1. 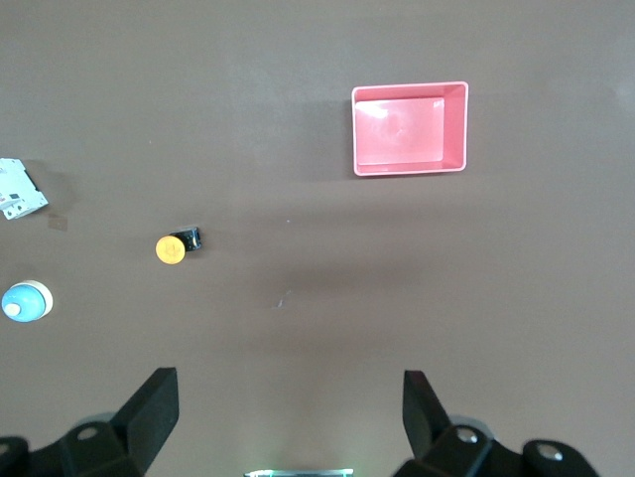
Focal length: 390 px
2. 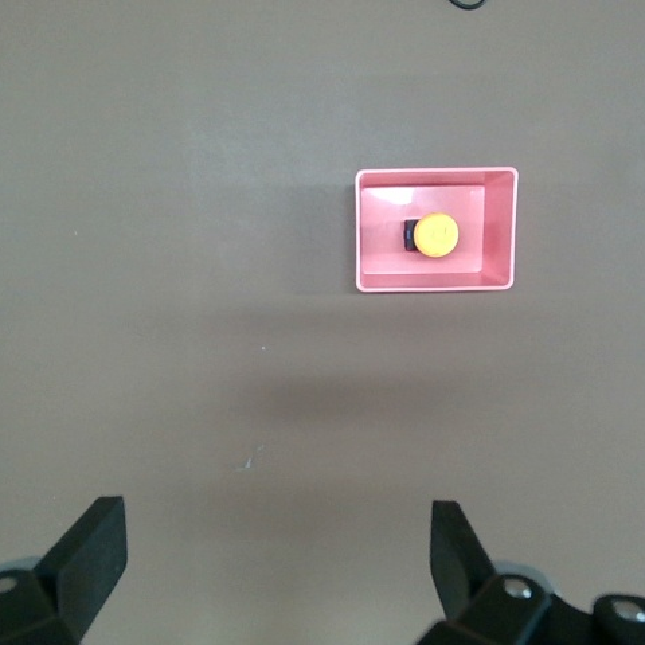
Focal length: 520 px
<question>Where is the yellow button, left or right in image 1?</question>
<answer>left</answer>
